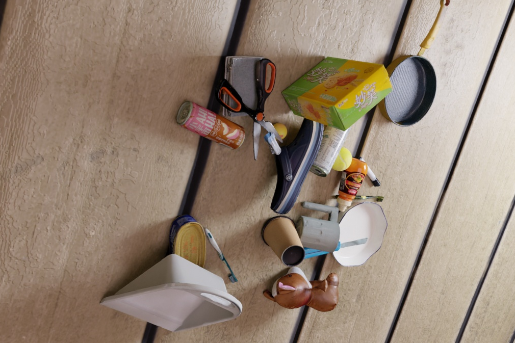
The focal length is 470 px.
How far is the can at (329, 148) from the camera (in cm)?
118.1
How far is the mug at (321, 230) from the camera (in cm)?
124.2
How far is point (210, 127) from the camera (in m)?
0.981
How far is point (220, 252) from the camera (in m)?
1.144
